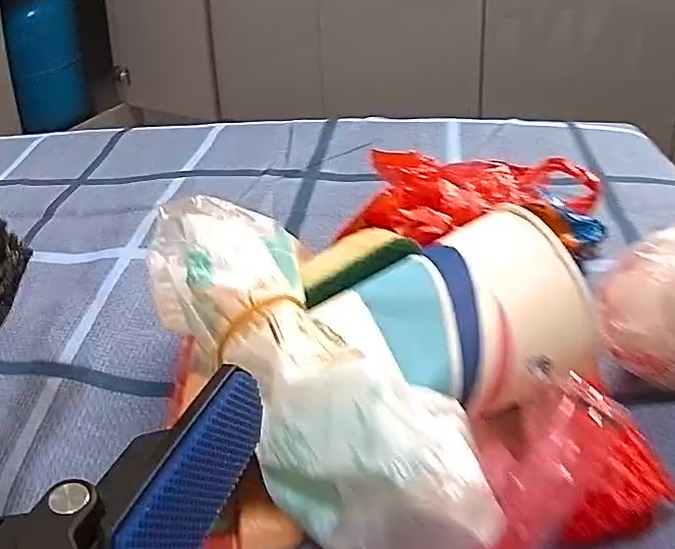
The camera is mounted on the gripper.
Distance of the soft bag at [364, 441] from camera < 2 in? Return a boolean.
false

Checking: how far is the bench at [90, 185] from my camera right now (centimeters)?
Around 47.1 cm.

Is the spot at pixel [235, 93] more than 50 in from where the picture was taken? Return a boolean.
true

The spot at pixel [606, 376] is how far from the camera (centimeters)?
Approximately 25.5 cm.

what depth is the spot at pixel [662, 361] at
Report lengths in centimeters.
I'd estimate 22.2 cm.

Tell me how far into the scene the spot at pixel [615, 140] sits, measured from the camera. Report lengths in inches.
18.1 in.

